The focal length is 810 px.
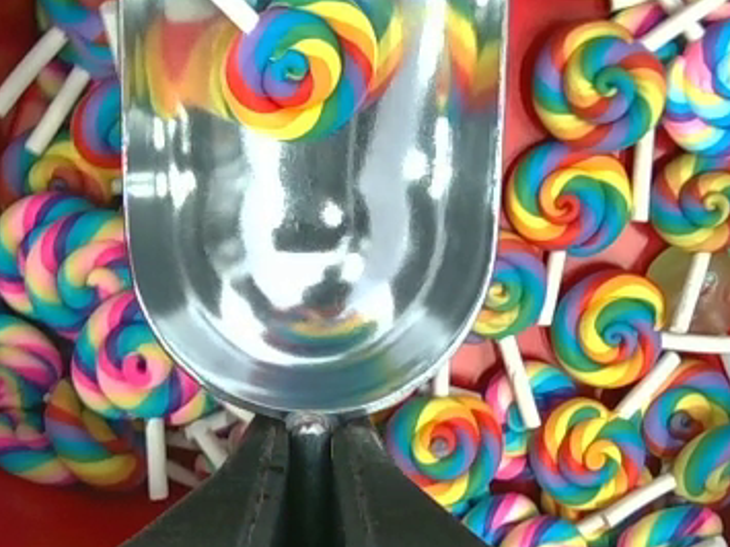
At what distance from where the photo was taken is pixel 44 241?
5.88 inches

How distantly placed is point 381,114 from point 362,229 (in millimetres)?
17

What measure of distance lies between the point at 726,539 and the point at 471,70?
12.6 cm

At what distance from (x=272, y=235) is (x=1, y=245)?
6.1cm

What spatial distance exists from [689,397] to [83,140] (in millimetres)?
139

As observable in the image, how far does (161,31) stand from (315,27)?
0.022 m

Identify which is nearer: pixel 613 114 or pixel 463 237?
pixel 463 237

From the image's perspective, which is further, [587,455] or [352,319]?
[587,455]

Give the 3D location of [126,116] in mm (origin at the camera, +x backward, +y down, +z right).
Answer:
(-119, -23, -35)

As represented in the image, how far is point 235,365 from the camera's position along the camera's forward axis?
0.399 feet

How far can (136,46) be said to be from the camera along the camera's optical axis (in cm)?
11.7

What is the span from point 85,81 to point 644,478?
145 millimetres

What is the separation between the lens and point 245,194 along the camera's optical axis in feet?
0.396

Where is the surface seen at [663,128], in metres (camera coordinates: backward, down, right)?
(-0.173, -0.030, 0.062)

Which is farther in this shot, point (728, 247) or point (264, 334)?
point (728, 247)

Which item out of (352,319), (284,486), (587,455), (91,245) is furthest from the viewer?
(587,455)

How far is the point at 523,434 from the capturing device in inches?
7.00

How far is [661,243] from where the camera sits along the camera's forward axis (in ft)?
0.591

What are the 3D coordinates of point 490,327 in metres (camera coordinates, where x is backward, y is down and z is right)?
(-0.171, 0.012, 0.026)

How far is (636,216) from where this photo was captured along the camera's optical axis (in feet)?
0.565

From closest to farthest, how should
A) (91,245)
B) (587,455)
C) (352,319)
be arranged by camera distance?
(352,319) < (91,245) < (587,455)

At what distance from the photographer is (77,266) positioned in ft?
0.493

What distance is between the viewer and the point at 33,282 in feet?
0.487
